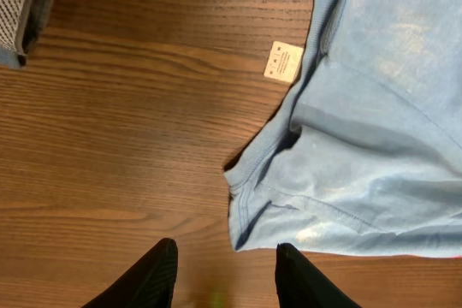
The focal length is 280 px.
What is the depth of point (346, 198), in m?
0.272
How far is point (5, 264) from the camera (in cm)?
31.0
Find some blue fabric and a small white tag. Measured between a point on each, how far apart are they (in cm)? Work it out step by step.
Blue fabric: at (363, 178), depth: about 25.9 cm
Small white tag: at (285, 54), depth: about 20.2 cm
Difference across the image: about 12.7 cm
Depth difference = 25.9 - 20.2 = 5.7 cm
Total distance = sqrt(difference across the image^2 + depth difference^2) = sqrt(12.7^2 + 5.7^2) = 13.9 cm
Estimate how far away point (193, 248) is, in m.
0.303
